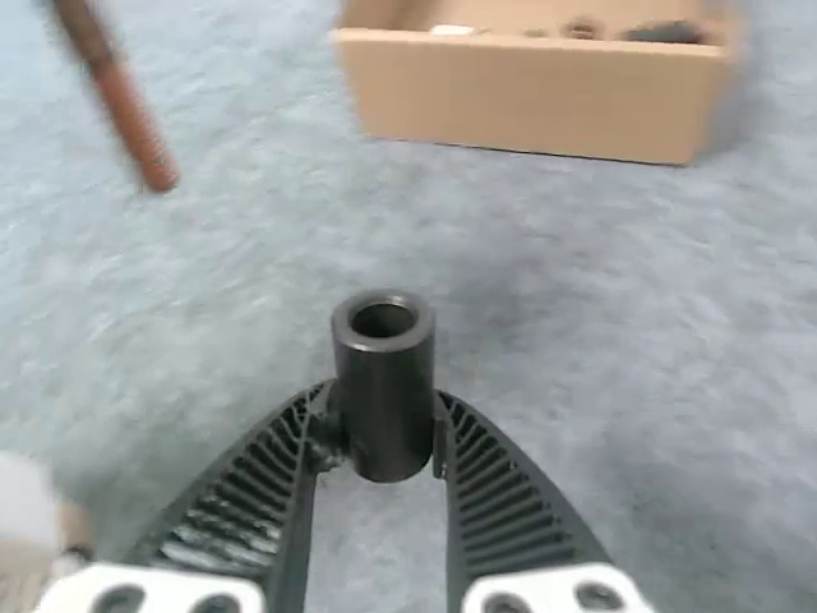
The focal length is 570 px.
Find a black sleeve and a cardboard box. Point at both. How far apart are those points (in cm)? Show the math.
Black sleeve: pixel (384, 370), depth ≈ 11.0 cm
Cardboard box: pixel (536, 90), depth ≈ 29.2 cm
Gap across the image ≈ 13.8 cm
Depth gap = 29.2 − 11.0 = 18.2 cm
Straight-line distance = √(gap across the image² + depth gap²) = √(13.8² + 18.2²) = 22.8 cm
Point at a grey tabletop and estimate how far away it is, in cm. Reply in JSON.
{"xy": [638, 321], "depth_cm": 26.1}
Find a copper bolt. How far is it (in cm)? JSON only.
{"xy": [121, 104], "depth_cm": 13.5}
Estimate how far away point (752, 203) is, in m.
0.287
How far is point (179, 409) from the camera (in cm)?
26.7
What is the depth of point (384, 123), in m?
0.332
